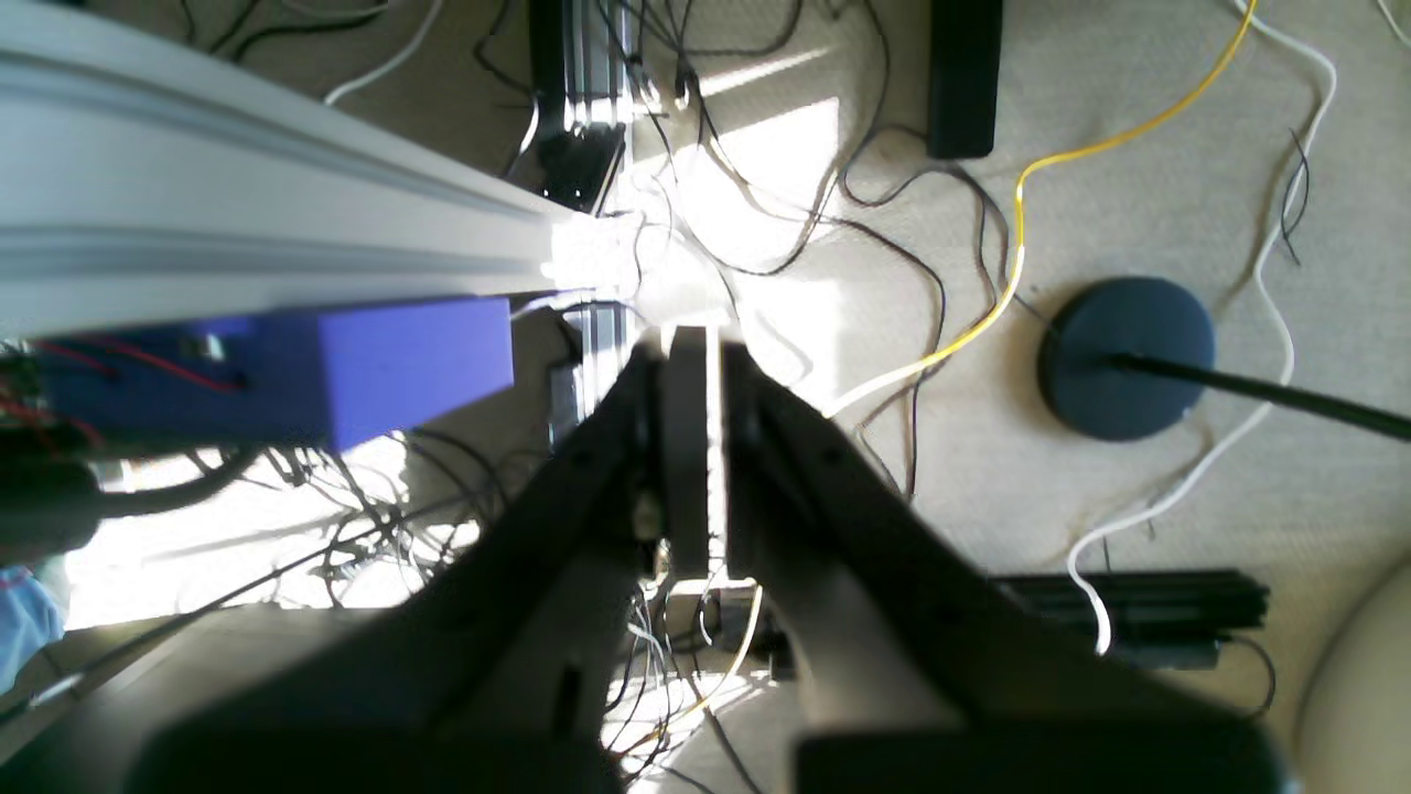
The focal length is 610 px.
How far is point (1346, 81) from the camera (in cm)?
75.5
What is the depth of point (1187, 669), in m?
0.881
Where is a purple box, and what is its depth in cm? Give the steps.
Position in the image: (288, 369)
Opposite edges: (264, 313), (272, 444)
Span in pixels = sqrt((272 - 264)**2 + (444 - 313)**2) = 131 px
Real span ~ 3.7 cm
Distance = focal length * real span / span in pixels = 610 * 3.7 / 131 = 17.2 cm
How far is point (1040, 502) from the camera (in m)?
0.889
